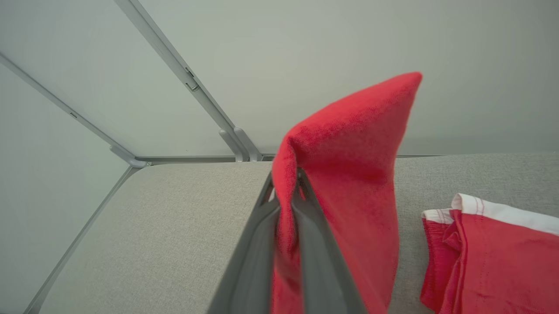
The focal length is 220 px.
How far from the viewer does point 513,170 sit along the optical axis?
239 millimetres

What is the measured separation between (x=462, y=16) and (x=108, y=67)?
2.973 ft

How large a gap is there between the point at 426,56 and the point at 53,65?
1138mm

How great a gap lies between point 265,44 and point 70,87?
2.835 ft

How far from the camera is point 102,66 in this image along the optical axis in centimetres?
67.4

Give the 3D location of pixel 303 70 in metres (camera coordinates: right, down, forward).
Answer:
(0.056, -0.197, 0.499)

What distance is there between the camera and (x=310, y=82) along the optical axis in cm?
51.7

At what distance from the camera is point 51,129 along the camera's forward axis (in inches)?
39.91

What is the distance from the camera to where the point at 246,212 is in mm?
332

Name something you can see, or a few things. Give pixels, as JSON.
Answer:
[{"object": "garment", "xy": [349, 174]}, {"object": "white band", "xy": [505, 213]}]

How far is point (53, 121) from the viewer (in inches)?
39.92

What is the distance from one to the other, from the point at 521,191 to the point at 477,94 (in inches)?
11.04

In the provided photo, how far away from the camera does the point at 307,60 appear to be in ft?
1.557

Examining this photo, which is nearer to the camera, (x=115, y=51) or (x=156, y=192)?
(x=156, y=192)

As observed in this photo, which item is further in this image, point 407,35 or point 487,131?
point 487,131

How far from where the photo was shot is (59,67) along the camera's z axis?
0.727 meters

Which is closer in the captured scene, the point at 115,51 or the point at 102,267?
the point at 102,267

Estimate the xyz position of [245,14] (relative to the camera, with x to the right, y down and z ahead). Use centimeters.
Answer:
(-7.0, -28.9, 43.4)
